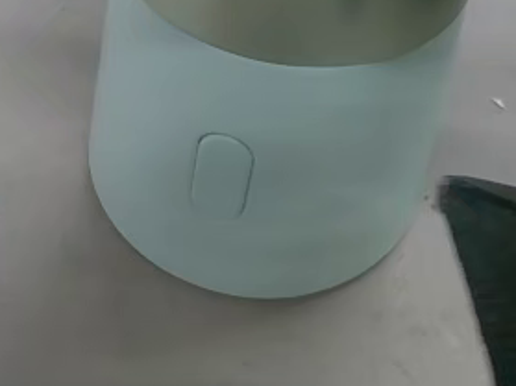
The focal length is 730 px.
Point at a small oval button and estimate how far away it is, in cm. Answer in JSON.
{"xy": [221, 176], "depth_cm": 13.3}
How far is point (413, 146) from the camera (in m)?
0.141
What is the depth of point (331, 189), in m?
0.135
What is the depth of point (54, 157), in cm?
17.8
